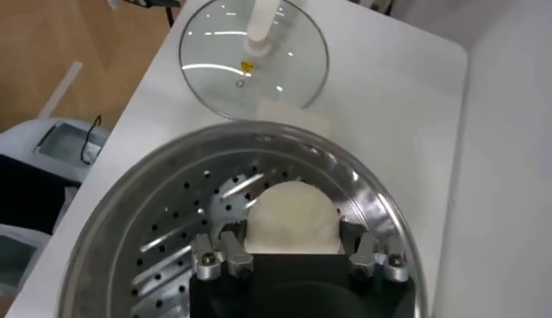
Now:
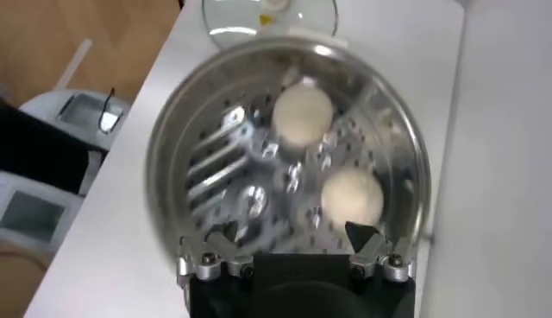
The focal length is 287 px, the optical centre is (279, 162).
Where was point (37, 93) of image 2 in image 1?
[21, 118]
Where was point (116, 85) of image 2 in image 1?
[104, 112]
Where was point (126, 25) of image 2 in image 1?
[118, 48]
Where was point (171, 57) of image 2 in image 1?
[142, 106]
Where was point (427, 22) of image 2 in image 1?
[427, 67]
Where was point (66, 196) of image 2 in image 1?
[40, 236]
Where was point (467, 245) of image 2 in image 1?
out of view
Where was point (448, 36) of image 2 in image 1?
[450, 83]
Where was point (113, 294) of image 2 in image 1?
out of view
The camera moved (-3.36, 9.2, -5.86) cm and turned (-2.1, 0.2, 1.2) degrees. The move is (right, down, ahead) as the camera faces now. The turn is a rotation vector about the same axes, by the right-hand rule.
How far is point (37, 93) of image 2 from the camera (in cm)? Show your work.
Match in image 1: (21, 118)
Lens distortion: small
Without the rotation = (21, 118) rotated by (2.1, -0.2, -1.2) degrees = (17, 113)
Disparity in x = 17 - 37 = -20 px
Pixels from centre = 17 - 279 = -262 px
Depth = (focal length * move right - pixels from centre * move ahead) / disparity = (287 * (-3.36) - (-262) * (-5.86)) / (-20) = (-964.32 - 1535.32) / (-20) = -2499.64 / (-20) = 125.0 cm
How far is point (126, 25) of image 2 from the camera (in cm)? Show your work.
Match in image 1: (118, 48)
Lens distortion: small
Without the rotation = (118, 48) rotated by (2.1, -0.2, -1.2) degrees = (112, 39)
Disparity in x = 112 - 126 = -14 px
Pixels from centre = 112 - 279 = -167 px
Depth = (focal length * move right - pixels from centre * move ahead) / disparity = (287 * (-3.36) - (-167) * (-5.86)) / (-14) = (-964.32 - 978.62) / (-14) = -1942.94 / (-14) = 138.8 cm
